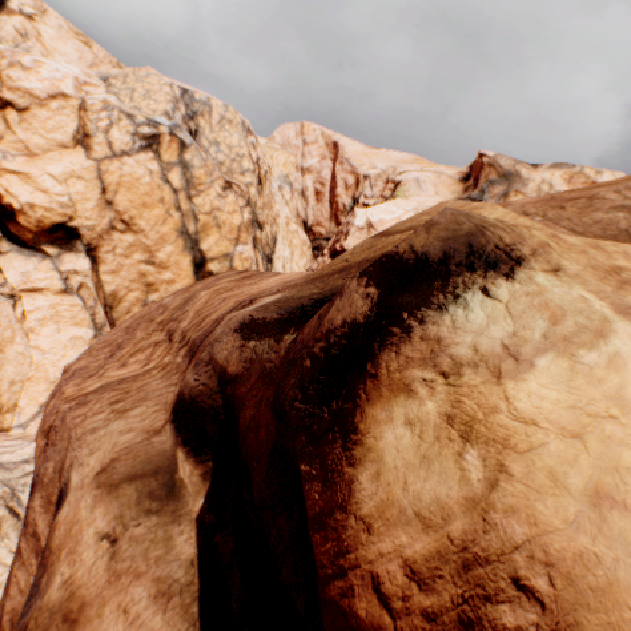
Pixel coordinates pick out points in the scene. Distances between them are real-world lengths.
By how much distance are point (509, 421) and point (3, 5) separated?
34932 millimetres

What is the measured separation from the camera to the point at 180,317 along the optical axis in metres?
7.19

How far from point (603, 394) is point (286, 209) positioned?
4510cm

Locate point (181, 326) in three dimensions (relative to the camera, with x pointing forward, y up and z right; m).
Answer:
(6.91, -0.20, -2.06)

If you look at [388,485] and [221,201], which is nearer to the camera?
[388,485]

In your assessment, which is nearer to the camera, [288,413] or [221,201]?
[288,413]

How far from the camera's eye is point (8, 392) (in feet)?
66.5

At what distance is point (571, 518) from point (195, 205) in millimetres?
30427

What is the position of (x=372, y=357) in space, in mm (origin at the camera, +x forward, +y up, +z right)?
(1747, -178, 242)

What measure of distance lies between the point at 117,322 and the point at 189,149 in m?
11.7

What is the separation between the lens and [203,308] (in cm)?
687

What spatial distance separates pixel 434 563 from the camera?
114 centimetres

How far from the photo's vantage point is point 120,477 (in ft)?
15.0

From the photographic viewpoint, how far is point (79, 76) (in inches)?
1045

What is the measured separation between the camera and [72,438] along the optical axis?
561 cm

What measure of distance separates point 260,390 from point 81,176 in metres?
25.8

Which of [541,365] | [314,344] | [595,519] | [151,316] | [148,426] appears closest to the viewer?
[595,519]

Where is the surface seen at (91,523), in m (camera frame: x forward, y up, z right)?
(4.21, -2.03, -2.15)

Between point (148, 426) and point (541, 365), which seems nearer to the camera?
point (541, 365)

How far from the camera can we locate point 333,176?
147ft

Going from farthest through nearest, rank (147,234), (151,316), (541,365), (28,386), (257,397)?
(147,234) > (28,386) > (151,316) > (257,397) > (541,365)

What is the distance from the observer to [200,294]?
740cm

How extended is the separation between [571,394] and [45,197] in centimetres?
2724
